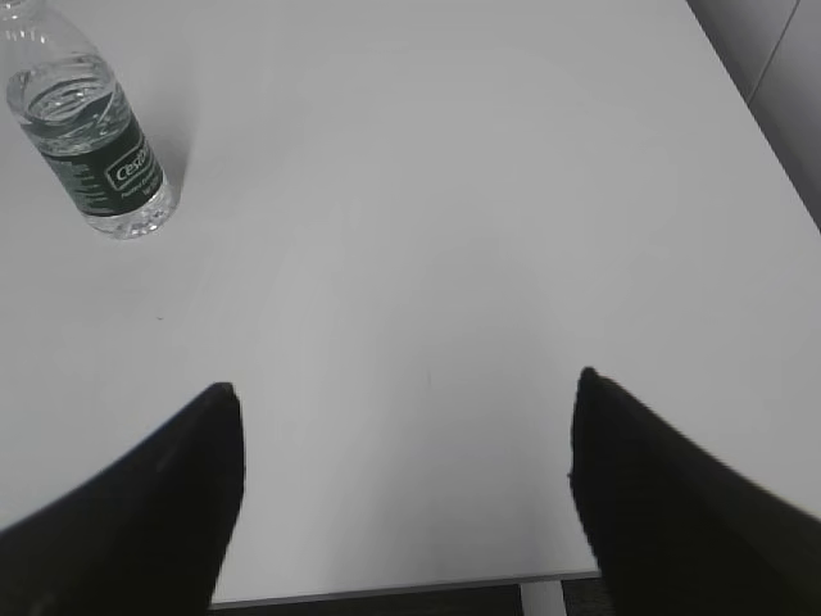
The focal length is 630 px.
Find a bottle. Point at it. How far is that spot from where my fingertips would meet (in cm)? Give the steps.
Where the fingertips would meet: at (407, 416), depth ~ 12.1 cm
Bottle: at (89, 140), depth ~ 36.4 cm
Ahead = object depth - fingertip depth = 36.4 - 12.1 = 24.3 cm
Right of the fingertips ~ -18.5 cm
Down from the fingertips ~ -10.8 cm
Distance = sqrt(ahead**2 + right**2 + down**2) = sqrt(24.3**2 + (-18.5)**2 + (-10.8)**2) = 32.4 cm
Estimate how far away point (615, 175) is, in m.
0.454
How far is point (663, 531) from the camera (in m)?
0.083
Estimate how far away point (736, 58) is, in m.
0.554
